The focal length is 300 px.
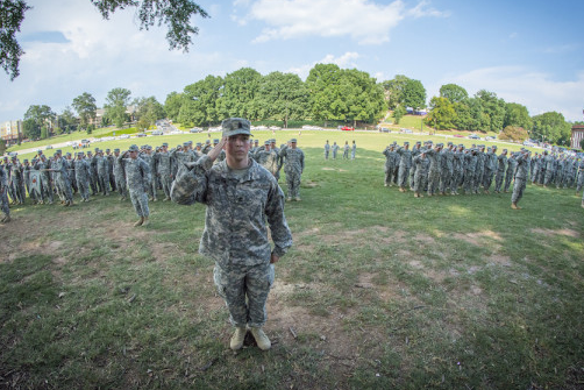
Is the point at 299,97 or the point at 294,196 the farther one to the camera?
the point at 299,97

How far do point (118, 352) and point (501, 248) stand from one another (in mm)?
8186

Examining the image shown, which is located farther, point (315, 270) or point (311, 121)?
point (311, 121)

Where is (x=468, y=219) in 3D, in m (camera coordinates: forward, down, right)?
(9.92, 0.78, 5.78)

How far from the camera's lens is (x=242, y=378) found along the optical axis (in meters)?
3.45

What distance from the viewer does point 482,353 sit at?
3950mm

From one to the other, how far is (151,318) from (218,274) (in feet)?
6.19

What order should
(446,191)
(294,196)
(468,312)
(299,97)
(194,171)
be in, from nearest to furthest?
(194,171) → (468,312) → (294,196) → (446,191) → (299,97)

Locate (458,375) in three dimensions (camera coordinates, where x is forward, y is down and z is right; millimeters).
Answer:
(3579, 2079, 1931)

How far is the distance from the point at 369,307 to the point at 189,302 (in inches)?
115

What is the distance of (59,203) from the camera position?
12827mm

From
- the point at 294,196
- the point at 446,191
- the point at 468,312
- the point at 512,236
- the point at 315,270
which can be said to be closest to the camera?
the point at 468,312

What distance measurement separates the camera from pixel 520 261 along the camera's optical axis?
22.1 feet

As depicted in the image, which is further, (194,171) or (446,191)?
(446,191)

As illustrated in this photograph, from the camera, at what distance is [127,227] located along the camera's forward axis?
8.88 metres

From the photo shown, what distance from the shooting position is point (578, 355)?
13.0 feet

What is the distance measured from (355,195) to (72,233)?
34.0ft

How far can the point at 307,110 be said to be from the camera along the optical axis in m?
70.0

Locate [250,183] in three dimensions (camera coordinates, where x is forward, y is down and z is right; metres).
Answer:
(3.21, -0.13, -0.45)

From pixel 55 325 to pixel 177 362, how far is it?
7.29 feet

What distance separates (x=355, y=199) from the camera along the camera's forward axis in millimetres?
12375

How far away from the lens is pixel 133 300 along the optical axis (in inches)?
197

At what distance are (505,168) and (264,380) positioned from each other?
16957mm
